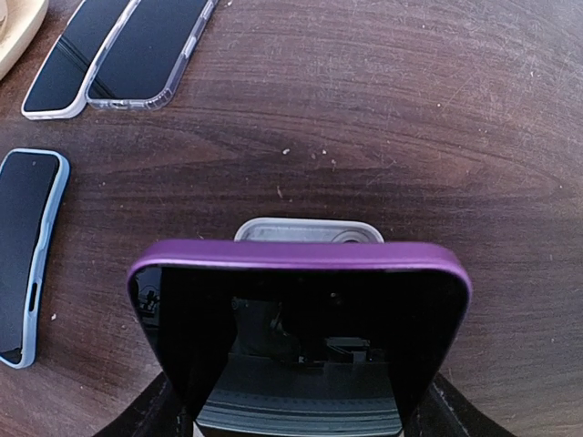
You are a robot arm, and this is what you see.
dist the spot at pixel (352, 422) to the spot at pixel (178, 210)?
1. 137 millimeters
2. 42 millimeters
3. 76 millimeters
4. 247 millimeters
1.
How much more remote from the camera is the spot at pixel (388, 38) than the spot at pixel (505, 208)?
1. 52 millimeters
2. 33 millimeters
2.
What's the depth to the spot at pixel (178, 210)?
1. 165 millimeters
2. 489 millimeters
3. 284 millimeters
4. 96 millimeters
1.
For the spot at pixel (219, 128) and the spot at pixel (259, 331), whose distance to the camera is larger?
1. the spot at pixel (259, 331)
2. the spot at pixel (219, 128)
2.
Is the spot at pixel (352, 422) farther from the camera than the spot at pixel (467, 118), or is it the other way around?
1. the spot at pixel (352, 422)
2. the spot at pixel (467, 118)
2.
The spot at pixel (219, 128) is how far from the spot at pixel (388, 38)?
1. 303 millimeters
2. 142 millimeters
2.
